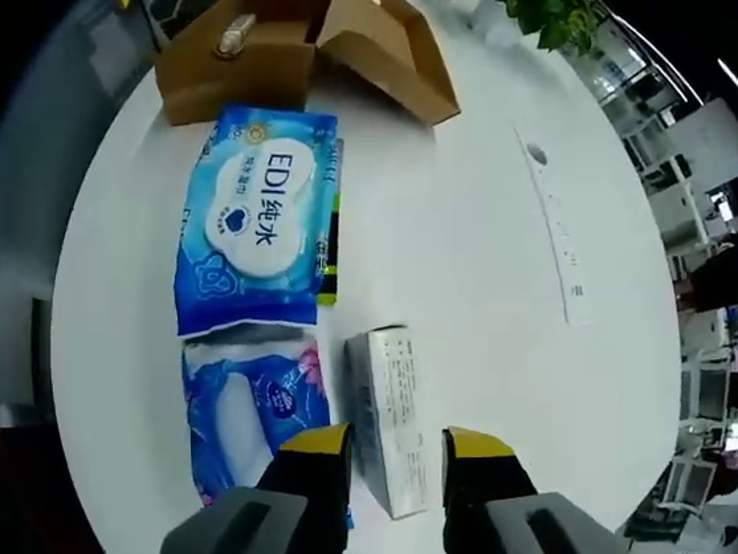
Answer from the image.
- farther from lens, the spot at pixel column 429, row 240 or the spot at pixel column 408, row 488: The spot at pixel column 429, row 240
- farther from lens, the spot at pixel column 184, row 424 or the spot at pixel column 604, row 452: The spot at pixel column 604, row 452
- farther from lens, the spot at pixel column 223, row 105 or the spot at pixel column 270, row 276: The spot at pixel column 223, row 105
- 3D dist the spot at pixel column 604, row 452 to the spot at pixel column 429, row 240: 0.397 m
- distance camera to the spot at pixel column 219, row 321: 0.154 m
